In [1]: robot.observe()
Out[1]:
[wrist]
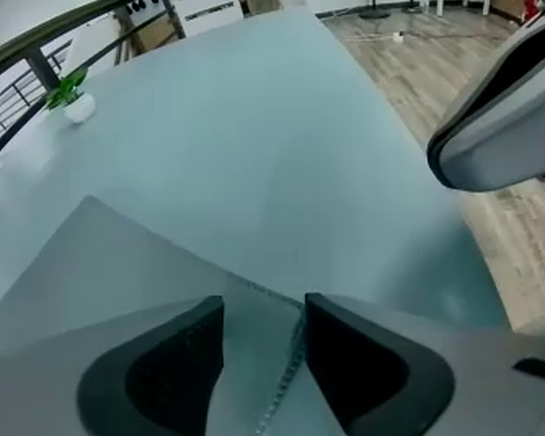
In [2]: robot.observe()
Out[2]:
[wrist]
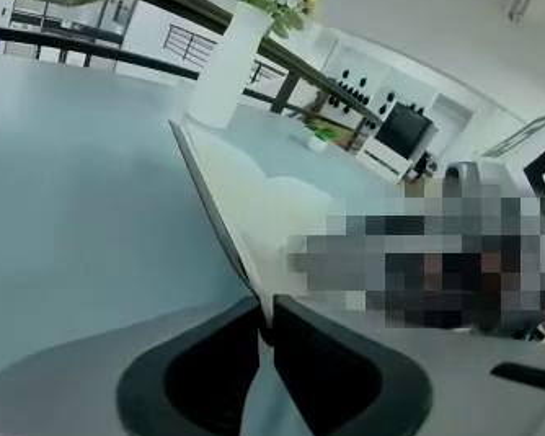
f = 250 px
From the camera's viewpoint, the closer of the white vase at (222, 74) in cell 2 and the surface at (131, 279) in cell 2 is the surface at (131, 279) in cell 2.
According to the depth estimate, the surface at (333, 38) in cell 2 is 467.4 centimetres from the camera.
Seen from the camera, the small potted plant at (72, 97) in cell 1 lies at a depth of 33.0 centimetres.
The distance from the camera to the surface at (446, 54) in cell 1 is 158.8 centimetres.
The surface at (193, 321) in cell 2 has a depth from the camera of 8.6 centimetres.
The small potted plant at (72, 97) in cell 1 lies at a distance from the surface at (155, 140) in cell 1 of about 26.9 centimetres.
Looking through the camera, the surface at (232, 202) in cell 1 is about 17.4 centimetres away.
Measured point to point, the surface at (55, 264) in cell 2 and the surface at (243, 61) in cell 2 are 42.9 centimetres apart.
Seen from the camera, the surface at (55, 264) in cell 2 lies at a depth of 12.5 centimetres.
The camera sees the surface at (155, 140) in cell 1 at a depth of 25.1 centimetres.
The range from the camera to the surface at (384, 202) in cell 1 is 14.7 centimetres.
